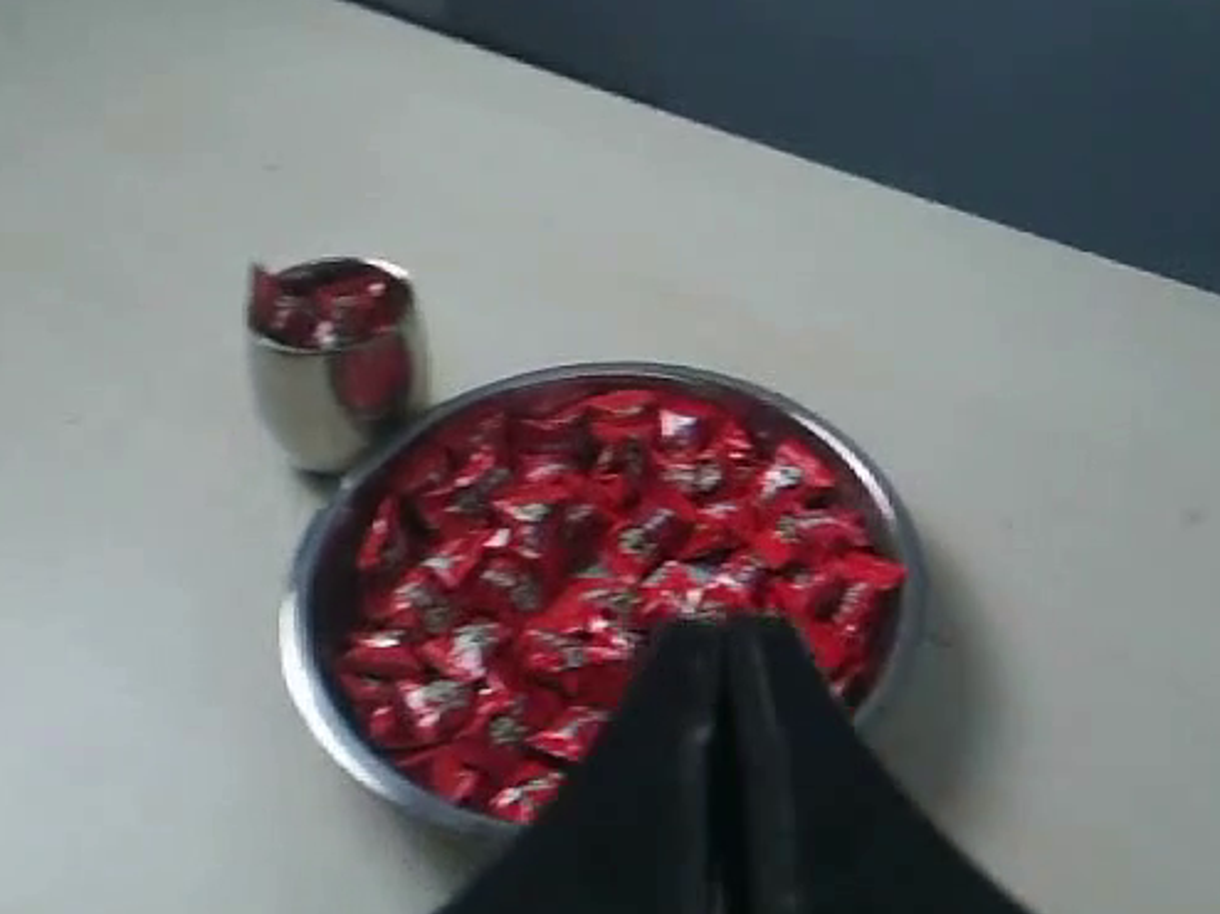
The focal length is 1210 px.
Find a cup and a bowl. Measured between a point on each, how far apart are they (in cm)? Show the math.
Cup: at (327, 403), depth ~ 49.2 cm
Bowl: at (322, 601), depth ~ 44.3 cm
Gap across the image ~ 7.2 cm
Depth gap = 49.2 - 44.3 = 4.9 cm
Straight-line distance = sqrt(gap across the image**2 + depth gap**2) = sqrt(7.2**2 + 4.9**2) = 8.7 cm
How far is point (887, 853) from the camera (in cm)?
7.6
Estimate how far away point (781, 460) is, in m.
0.52
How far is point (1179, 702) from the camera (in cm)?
46.3
